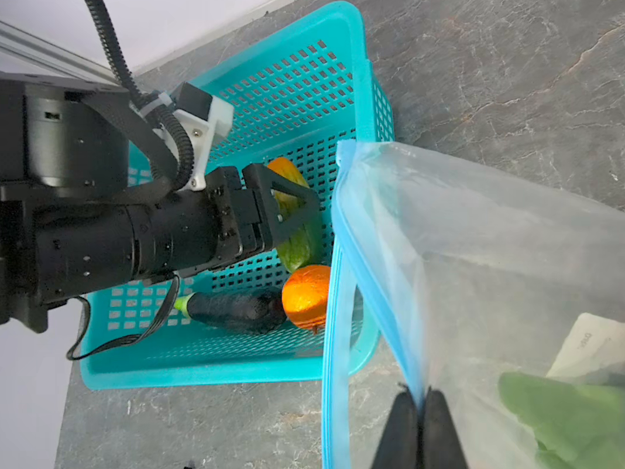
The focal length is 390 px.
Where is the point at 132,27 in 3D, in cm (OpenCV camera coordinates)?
(-26.7, -30.5, 67.7)

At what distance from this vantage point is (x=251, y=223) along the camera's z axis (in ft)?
1.058

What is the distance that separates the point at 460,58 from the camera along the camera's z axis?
0.337 m

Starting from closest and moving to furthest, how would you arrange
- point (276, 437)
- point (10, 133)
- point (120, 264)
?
point (10, 133), point (120, 264), point (276, 437)

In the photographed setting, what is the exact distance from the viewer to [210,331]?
503mm

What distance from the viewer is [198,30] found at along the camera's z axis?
0.657 meters

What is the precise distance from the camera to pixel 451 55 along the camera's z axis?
34.4cm

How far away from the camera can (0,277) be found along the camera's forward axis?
25.0 centimetres

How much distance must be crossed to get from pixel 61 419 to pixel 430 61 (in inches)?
28.97

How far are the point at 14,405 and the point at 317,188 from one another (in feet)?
1.832

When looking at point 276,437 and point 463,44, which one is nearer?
point 463,44

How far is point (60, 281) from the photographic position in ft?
0.885

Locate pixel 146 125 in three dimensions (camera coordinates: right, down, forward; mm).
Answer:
(-96, -64, 271)

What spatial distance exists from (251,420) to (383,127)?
31.2cm

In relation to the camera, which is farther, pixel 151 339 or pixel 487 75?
pixel 151 339

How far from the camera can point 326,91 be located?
39.0cm

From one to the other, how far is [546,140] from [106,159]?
11.85 inches

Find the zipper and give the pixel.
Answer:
[332,399]
